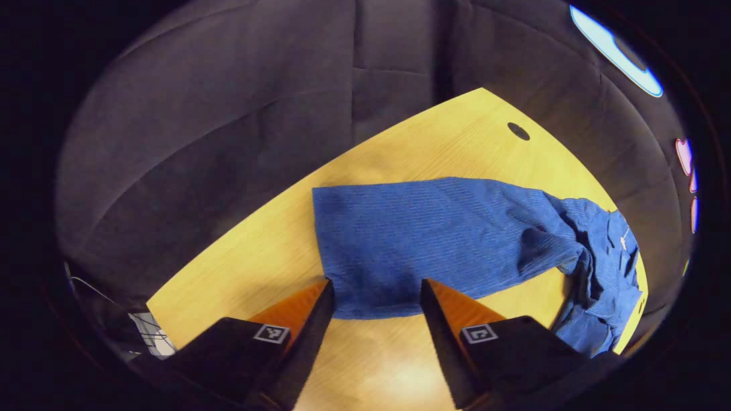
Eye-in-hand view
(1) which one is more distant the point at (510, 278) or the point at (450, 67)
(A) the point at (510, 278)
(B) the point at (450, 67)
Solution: B
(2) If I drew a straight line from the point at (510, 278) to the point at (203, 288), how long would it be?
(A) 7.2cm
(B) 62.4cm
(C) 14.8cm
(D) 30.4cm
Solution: D
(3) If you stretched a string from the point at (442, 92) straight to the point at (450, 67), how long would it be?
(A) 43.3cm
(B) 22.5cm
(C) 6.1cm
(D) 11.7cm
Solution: D
